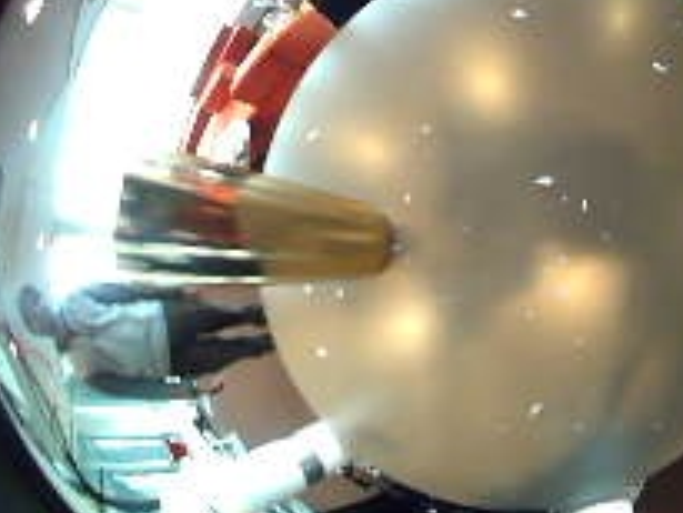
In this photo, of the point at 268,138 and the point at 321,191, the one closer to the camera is the point at 321,191.
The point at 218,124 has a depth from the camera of 218.4 cm.
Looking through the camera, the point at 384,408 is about 32.9 cm away.
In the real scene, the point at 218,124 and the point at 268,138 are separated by 73.3 cm, point to point.
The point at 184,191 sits 15.2 cm from the camera.
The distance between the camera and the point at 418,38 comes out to 27.6 cm.
